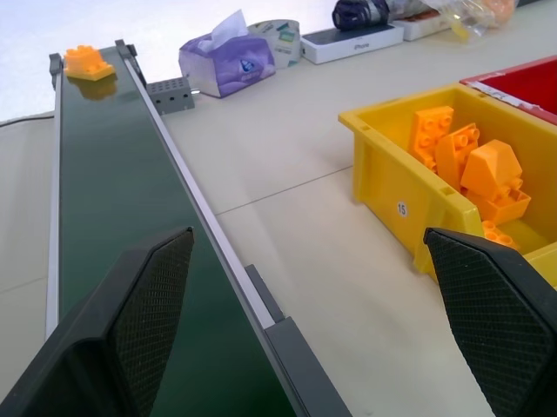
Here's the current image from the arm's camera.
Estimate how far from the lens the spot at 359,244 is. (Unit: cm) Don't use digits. Twenty-eight centimetres
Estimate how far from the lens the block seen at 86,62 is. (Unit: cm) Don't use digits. Forty-eight centimetres
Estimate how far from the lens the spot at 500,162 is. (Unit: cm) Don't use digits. Twenty-five centimetres
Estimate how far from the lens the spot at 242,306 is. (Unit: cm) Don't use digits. Sixteen centimetres
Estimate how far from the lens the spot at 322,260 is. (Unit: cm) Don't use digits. Twenty-seven centimetres
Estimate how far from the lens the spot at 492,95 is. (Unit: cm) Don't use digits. Twenty-eight centimetres
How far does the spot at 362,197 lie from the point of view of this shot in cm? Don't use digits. Thirty-one centimetres
